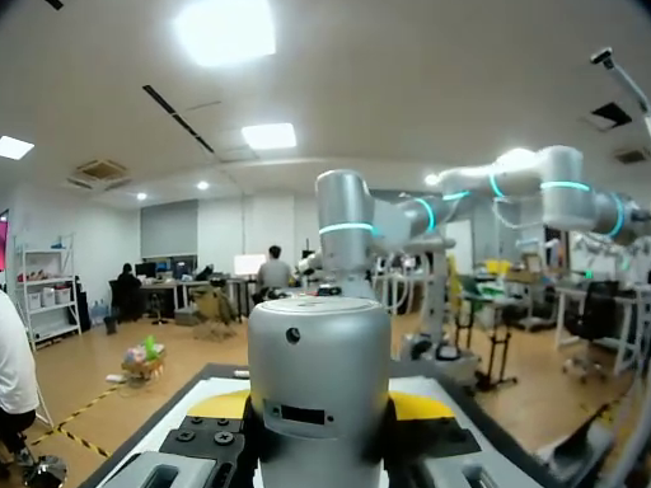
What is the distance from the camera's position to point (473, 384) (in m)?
1.717

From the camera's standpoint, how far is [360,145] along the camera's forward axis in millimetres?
3572

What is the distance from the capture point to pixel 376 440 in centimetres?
7.1

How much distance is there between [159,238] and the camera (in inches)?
194.58

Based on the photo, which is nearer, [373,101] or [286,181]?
[373,101]

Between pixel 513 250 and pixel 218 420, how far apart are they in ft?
17.417

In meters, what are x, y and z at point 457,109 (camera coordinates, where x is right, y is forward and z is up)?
(1.402, 2.419, 1.502)

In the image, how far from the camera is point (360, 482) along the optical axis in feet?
0.211

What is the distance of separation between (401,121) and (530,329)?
11.125 feet

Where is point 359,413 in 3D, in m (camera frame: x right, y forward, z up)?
(0.010, 0.069, -0.050)

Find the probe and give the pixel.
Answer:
(319, 384)

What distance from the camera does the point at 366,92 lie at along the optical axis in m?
2.293

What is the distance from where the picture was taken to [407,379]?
59.0 centimetres

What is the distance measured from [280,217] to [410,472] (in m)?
5.048

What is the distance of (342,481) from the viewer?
0.204 feet

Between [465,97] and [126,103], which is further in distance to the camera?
[465,97]

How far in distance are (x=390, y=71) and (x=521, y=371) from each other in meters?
2.952

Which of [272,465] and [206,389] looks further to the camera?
[206,389]
